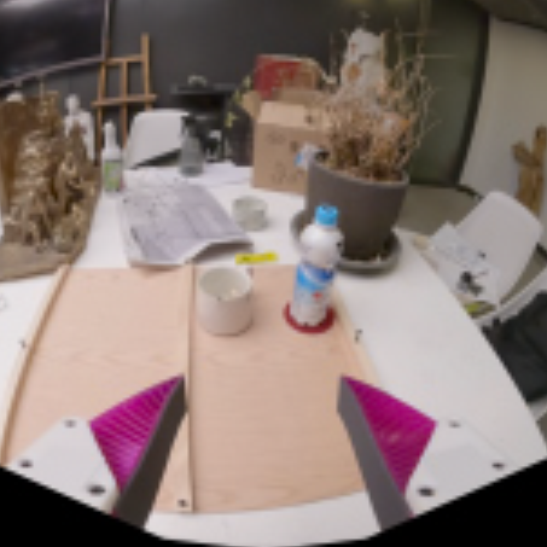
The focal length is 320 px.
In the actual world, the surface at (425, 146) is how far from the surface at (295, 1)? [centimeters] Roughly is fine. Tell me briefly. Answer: I get 218 cm.
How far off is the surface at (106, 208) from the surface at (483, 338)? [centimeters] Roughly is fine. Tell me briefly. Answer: I get 101 cm.
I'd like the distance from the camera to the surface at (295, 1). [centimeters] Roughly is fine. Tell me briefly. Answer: Depth: 183 cm.
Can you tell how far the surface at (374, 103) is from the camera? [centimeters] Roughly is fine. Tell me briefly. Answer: The surface at (374, 103) sits about 62 cm away.
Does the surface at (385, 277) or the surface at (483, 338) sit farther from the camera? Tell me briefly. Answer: The more distant is the surface at (385, 277).
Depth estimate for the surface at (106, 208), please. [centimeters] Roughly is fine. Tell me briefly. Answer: Roughly 80 cm.
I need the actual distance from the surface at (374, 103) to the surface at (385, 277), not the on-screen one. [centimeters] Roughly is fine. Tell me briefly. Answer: Approximately 40 cm.
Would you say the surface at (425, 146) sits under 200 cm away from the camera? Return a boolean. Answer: False
